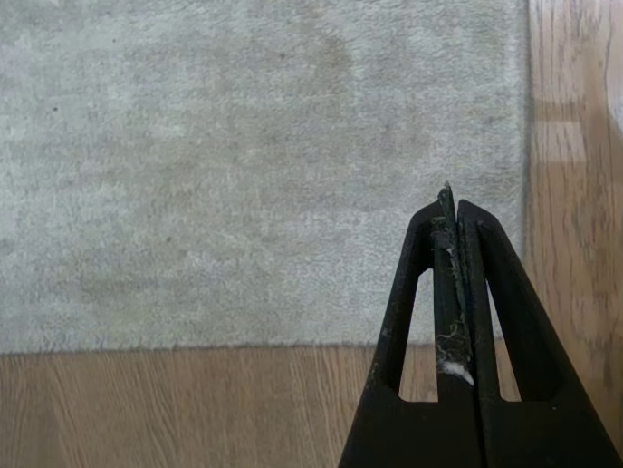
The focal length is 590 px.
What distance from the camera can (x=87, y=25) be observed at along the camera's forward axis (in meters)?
0.571

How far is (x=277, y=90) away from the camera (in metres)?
0.549

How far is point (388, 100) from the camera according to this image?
1.738 ft

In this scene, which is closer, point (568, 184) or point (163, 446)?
point (568, 184)

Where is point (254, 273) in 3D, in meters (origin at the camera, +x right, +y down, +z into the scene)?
(-0.054, 0.039, 0.582)

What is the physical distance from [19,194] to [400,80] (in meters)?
0.385

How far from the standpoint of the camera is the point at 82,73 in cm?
58.0

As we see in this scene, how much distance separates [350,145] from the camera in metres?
0.543

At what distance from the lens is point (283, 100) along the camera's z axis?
1.801 feet

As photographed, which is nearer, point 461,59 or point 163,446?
point 461,59

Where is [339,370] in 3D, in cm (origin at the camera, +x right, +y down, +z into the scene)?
(2.8, 13.9, 58.9)

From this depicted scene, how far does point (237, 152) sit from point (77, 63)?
0.167 m

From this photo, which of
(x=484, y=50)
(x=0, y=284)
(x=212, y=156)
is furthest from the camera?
(x=0, y=284)

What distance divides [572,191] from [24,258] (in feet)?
1.773

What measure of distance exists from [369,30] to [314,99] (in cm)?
7.9

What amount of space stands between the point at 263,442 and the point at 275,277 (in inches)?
7.19

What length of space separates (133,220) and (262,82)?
0.605 ft

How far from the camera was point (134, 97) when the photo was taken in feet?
1.886

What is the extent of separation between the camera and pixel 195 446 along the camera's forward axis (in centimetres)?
63.7

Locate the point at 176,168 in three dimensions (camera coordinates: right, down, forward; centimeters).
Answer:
(-12.6, -6.1, 57.9)

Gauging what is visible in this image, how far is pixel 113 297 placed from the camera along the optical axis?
615 mm

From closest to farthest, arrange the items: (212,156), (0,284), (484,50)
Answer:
1. (484,50)
2. (212,156)
3. (0,284)

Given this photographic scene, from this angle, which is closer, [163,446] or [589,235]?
[589,235]
